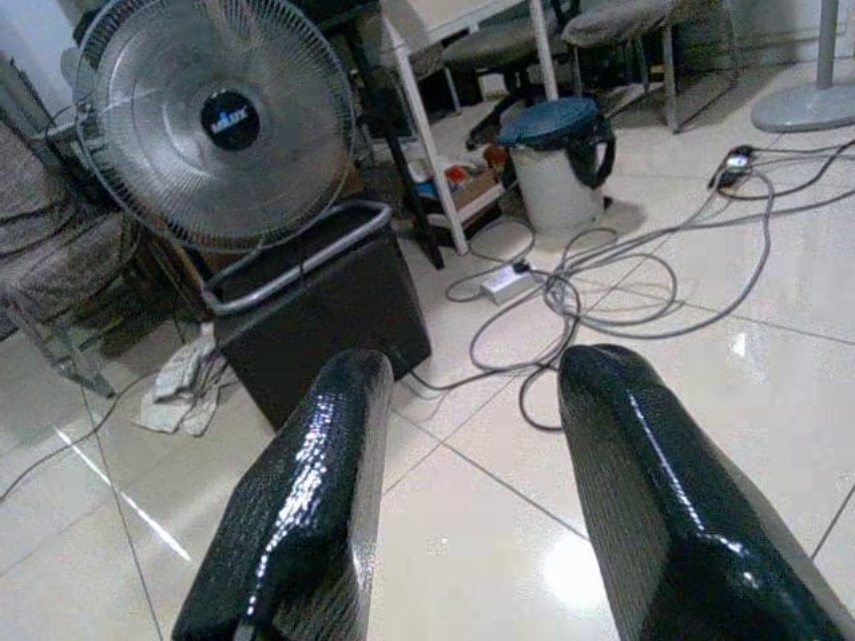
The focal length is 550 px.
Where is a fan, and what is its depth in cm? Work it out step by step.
Position in the image: (215, 106)
Opposite edges: (76, 126), (353, 126)
Span in the image = 353 − 76 = 277 px
Real span ≈ 44.8 cm
Depth = focal length × real span / span in the image = 550 × 44.8 / 277 = 89.0 cm
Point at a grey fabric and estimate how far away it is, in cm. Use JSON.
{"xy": [624, 20], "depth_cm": 157.6}
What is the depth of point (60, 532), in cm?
110.8
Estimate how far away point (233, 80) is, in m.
0.888
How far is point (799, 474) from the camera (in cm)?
74.1
